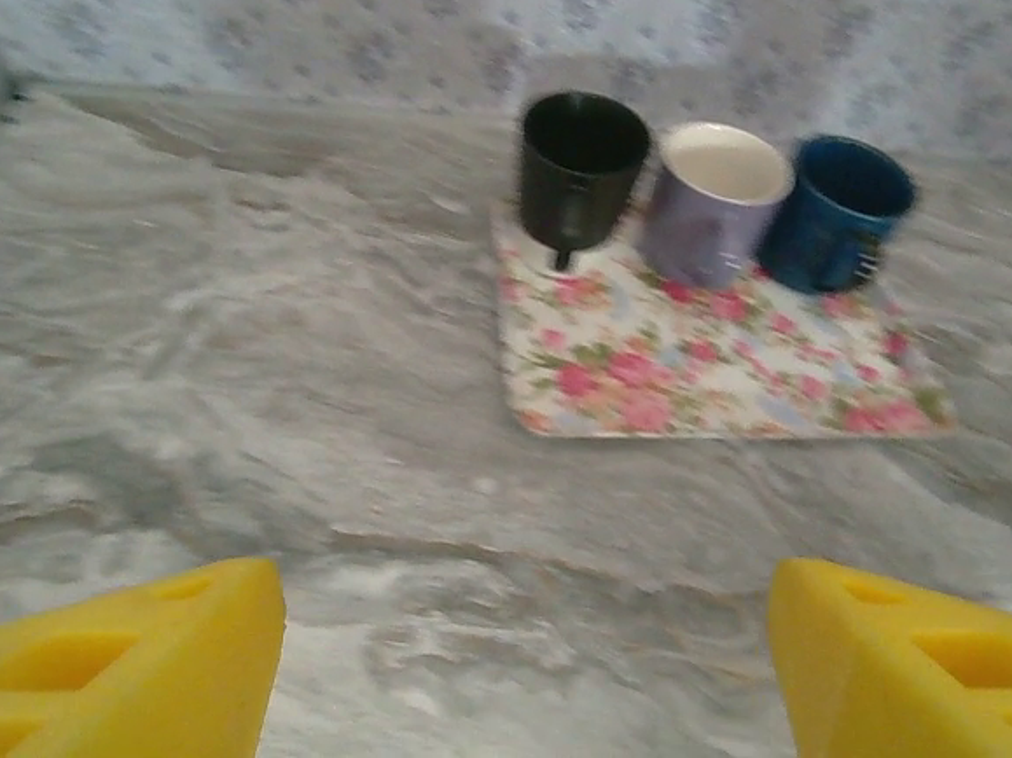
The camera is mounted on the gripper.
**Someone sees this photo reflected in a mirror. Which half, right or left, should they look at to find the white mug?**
left

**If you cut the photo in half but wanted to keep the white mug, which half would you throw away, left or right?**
left

